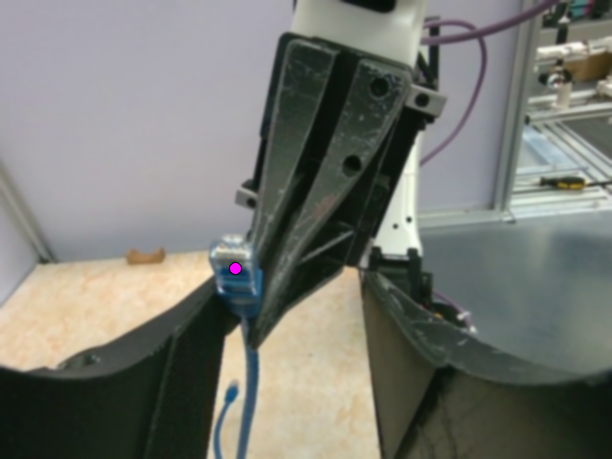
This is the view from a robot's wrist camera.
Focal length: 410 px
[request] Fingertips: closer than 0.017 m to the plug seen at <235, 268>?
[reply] No.
